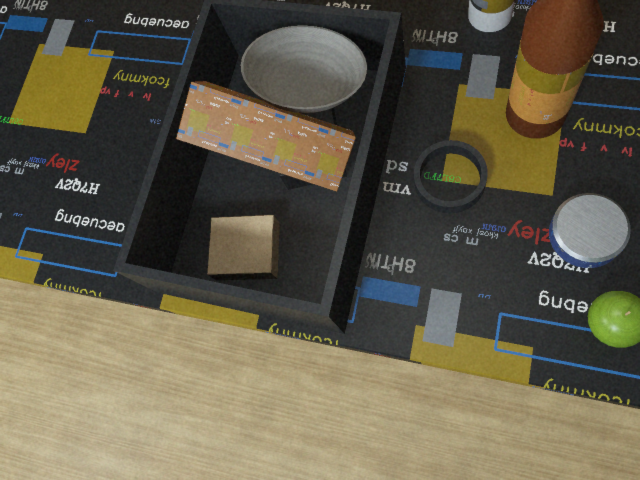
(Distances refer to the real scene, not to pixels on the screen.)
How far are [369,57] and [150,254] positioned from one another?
1.282 feet

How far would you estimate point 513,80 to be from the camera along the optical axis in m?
0.722

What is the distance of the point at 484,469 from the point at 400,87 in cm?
92.0

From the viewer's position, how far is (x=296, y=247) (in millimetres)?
797

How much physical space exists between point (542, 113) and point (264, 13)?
1.217ft

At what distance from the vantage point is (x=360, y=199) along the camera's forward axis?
0.698 m

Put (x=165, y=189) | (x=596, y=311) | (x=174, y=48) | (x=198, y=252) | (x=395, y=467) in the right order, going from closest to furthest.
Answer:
1. (x=596, y=311)
2. (x=165, y=189)
3. (x=198, y=252)
4. (x=174, y=48)
5. (x=395, y=467)

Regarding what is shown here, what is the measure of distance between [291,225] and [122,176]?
0.269 meters

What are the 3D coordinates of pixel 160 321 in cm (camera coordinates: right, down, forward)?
(-41.7, 21.3, 159.2)

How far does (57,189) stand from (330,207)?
1.348 feet

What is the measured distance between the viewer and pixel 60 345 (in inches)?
63.90

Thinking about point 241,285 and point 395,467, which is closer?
point 241,285

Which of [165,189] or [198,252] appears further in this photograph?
[198,252]

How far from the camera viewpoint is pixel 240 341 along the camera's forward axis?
5.043 feet

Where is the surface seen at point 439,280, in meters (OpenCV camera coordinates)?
(0.148, 0.050, 0.753)

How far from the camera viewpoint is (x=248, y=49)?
0.745 metres

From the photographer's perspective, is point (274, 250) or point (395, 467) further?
point (395, 467)

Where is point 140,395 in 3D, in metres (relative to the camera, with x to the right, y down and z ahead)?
(-0.455, 0.394, 1.542)

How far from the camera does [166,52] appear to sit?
0.933 metres

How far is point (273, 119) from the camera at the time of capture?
682 mm

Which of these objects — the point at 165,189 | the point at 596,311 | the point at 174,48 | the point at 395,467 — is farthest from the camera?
the point at 395,467

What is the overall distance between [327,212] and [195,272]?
0.194 meters

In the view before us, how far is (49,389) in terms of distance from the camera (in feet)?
5.221
